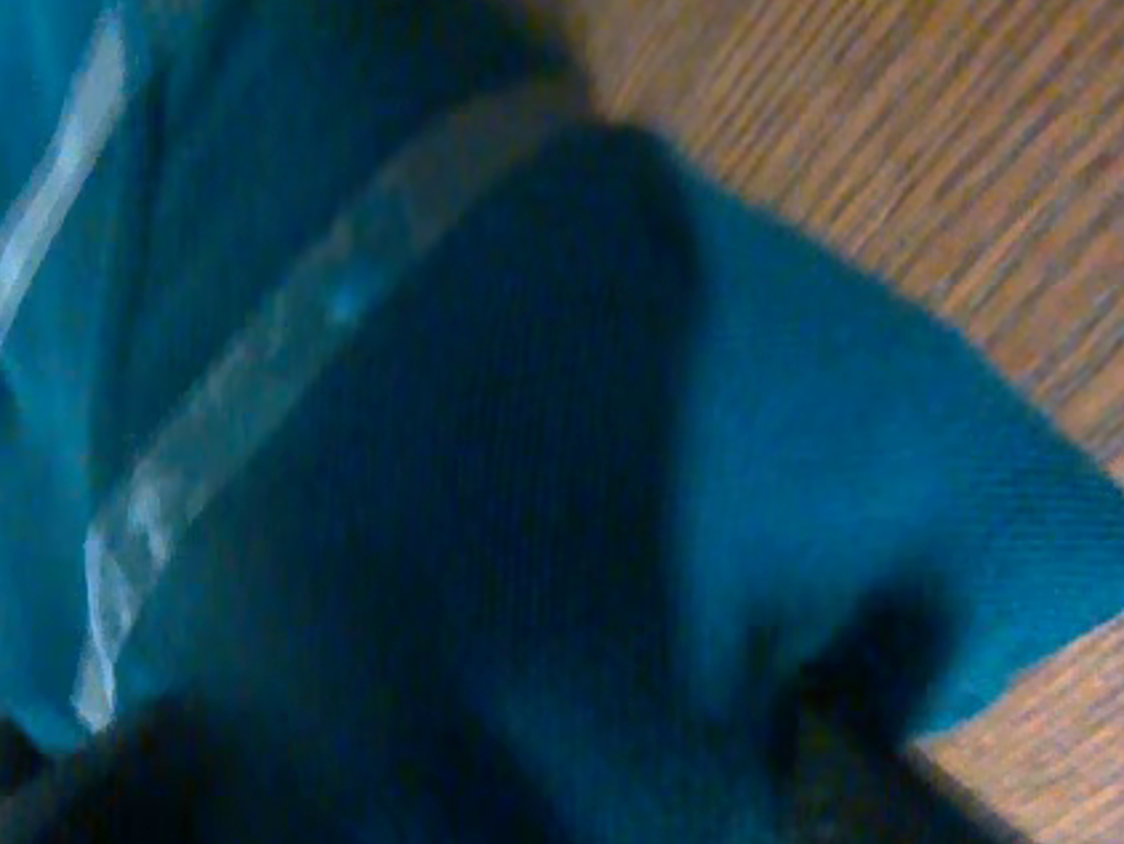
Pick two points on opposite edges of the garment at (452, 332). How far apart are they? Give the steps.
Actual size: about 8.0 cm
Endpoints: (188, 704), (602, 123)
Size in pixels = sqrt((602 - 188)^2 + (704 - 123)^2) = 713 px
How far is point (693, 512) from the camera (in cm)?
8.4
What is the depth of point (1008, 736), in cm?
10.9
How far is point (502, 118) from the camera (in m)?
0.103
